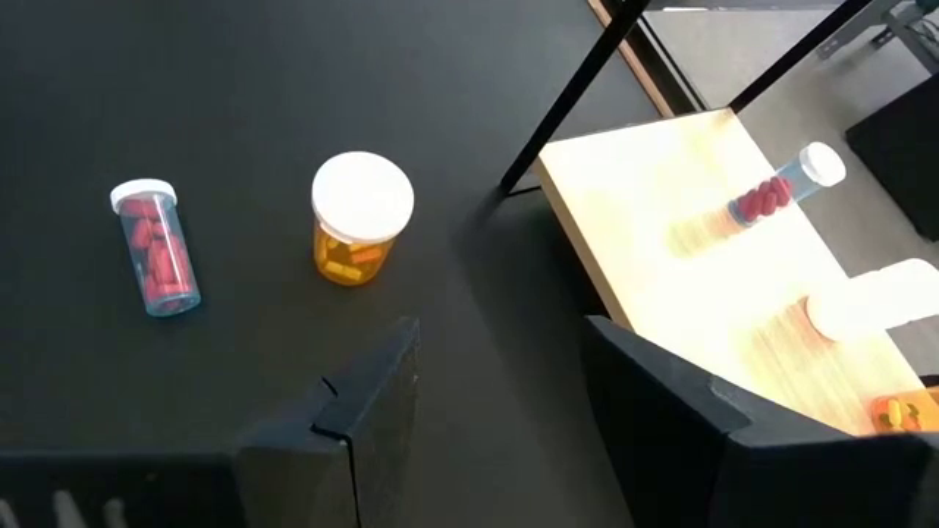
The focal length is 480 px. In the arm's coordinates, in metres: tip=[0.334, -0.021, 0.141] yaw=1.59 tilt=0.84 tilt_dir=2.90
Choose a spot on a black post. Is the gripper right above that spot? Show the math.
Black post: at (539, 137)
Where the gripper would land: (405, 425)
Error right in the image ≈ 0.060 m
Error up in the image ≈ 0.154 m
Image right, in the arm's axes = (cos(yaw), sin(yaw)) = (cos(1.59), sin(1.59)) = (-0.019, 1.000)
Image up, in the arm's axes = (-sin(yaw), cos(yaw)) = (-1.000, -0.019)
Move = error right × image right + error up × image up = 0.060 × (-0.019, 1.000) + 0.154 × (-1.000, -0.019) = (-0.155, 0.057) m
Goal = tip + move = (0.334, -0.021) + (-0.155, 0.057) = (0.179, 0.036) m
Distance to move = √((-0.155)² + 0.057²) = 0.165 m
Lined up (within 0.02 m)? 0.165 ≥ 0.02, so no
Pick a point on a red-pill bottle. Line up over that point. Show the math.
Red-pill bottle: at (141, 197)
Where the gripper would land: (405, 425)
Error right in the image ≈ -0.134 m
Error up in the image ≈ 0.094 m
Image right, in the arm's axes = (cos(yaw), sin(yaw)) = (cos(1.59), sin(1.59)) = (-0.019, 1.000)
Image up, in the arm's axes = (-sin(yaw), cos(yaw)) = (-1.000, -0.019)
Move = error right × image right + error up × image up = -0.134 × (-0.019, 1.000) + 0.094 × (-1.000, -0.019) = (-0.091, -0.136) m
Goal = tip + move = (0.334, -0.021) + (-0.091, -0.136) = (0.243, -0.157) m
Distance to move = √((-0.091)² + (-0.136)²) = 0.164 m
Lined up already (within 0.02 m)? 0.164 ≥ 0.02, so no
